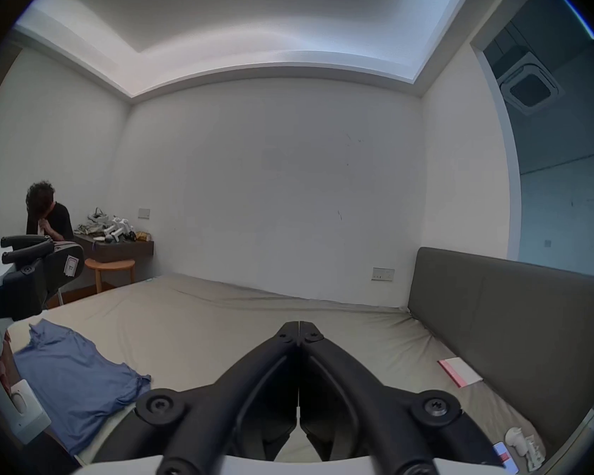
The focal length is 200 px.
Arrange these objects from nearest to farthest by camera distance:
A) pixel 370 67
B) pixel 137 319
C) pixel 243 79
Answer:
pixel 137 319, pixel 370 67, pixel 243 79

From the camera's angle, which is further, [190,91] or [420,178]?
[190,91]

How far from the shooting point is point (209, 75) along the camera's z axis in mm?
1357

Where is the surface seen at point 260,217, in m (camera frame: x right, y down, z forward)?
(-0.270, -0.148, 1.481)

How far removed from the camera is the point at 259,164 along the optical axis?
1.47m

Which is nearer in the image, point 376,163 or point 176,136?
point 376,163

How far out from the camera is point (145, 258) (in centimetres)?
159.9

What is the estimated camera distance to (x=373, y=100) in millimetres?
1369

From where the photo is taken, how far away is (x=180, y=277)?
1454 mm

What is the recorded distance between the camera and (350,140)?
140.3 centimetres

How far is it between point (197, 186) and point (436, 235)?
1.88m

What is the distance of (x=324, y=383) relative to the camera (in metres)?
0.07

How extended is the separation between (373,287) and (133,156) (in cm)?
267.1

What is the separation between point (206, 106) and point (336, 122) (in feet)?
3.97

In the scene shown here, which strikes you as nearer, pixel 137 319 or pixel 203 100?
pixel 137 319

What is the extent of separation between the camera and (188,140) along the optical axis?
1.52 m

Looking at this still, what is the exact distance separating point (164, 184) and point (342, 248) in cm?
166.1

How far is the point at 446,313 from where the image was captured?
860mm

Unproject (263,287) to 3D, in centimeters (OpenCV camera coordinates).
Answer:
(-25.8, 38.2, 149.3)

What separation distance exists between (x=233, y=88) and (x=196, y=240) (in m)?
1.44

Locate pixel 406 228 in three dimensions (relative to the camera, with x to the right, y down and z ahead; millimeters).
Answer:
(834, -69, 1381)

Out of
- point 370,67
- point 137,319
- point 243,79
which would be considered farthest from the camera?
point 243,79

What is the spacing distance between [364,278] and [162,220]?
70.84 inches
